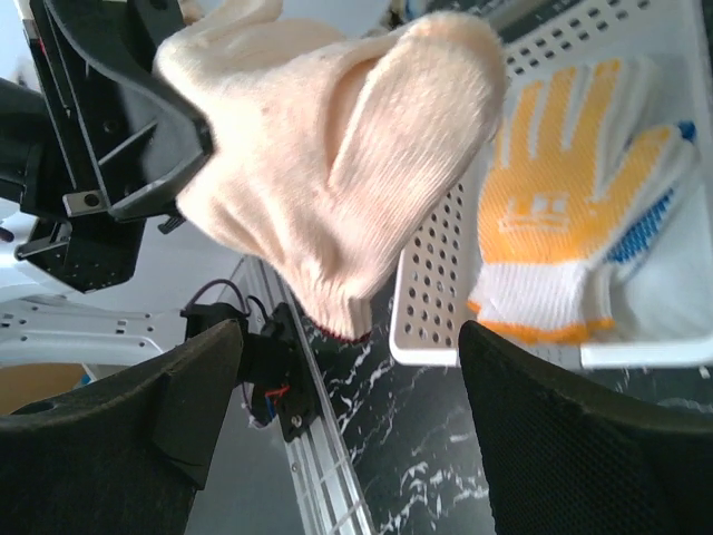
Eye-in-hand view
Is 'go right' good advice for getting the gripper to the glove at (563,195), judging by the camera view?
yes
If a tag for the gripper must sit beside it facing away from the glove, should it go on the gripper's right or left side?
left
